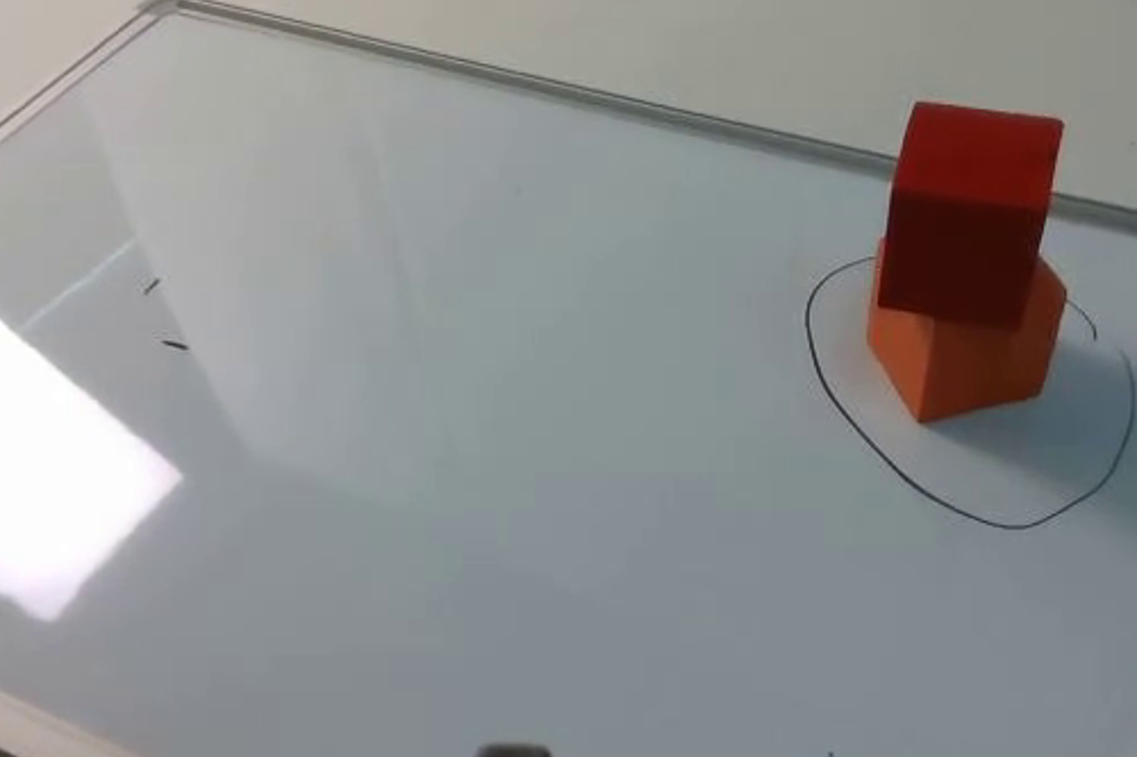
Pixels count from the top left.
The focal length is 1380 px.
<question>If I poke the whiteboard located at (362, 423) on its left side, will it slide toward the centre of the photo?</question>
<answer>yes</answer>
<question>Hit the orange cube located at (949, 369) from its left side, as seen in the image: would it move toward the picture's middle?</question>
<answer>no</answer>
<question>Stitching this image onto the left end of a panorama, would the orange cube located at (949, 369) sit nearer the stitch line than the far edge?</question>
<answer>yes</answer>
